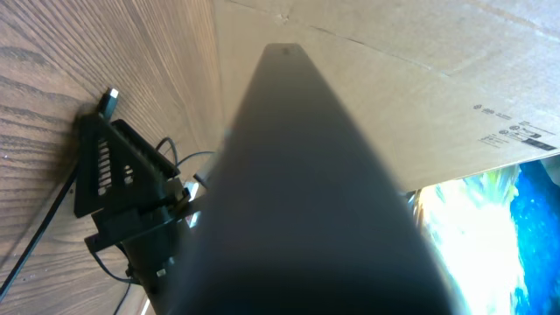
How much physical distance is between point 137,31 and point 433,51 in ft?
1.361

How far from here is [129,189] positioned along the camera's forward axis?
217 millimetres

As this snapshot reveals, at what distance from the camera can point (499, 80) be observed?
45.9 cm

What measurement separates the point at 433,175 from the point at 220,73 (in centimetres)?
73.3

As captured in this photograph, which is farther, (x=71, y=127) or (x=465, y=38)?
(x=465, y=38)

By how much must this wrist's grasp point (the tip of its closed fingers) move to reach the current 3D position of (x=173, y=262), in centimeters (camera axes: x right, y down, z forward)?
(-9.1, 5.5, 14.7)

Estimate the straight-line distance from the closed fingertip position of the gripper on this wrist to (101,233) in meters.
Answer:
0.176

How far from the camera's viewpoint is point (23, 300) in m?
0.238

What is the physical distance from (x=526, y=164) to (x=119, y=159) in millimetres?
1731

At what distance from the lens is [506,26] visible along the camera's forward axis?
1.214 feet

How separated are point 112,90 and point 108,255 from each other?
0.242 metres

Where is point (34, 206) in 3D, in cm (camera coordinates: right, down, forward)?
(-18.7, 3.7, 21.4)

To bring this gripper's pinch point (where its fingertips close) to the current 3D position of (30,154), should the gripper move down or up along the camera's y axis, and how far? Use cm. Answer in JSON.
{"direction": "up", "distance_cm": 3.6}

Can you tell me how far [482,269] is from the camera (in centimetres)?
121.8

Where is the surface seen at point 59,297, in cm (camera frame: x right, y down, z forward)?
(-23.0, 14.5, 29.2)

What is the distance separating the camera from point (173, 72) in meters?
0.397

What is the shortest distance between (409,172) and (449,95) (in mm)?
473

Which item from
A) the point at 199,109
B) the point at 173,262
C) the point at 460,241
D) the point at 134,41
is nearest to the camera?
the point at 173,262

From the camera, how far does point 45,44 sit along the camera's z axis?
0.585 ft

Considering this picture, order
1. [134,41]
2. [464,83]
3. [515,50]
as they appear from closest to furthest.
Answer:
[134,41] → [515,50] → [464,83]

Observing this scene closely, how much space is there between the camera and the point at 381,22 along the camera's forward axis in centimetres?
41.6

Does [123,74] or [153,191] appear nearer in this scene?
[153,191]

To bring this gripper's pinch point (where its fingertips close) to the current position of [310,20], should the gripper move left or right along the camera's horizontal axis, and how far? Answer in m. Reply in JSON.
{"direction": "right", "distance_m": 0.048}

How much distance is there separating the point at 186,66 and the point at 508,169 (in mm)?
1524

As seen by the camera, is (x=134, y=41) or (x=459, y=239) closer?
(x=134, y=41)

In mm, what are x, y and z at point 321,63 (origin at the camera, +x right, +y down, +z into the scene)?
(79, -182, 546)

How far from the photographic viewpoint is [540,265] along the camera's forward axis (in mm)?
1288
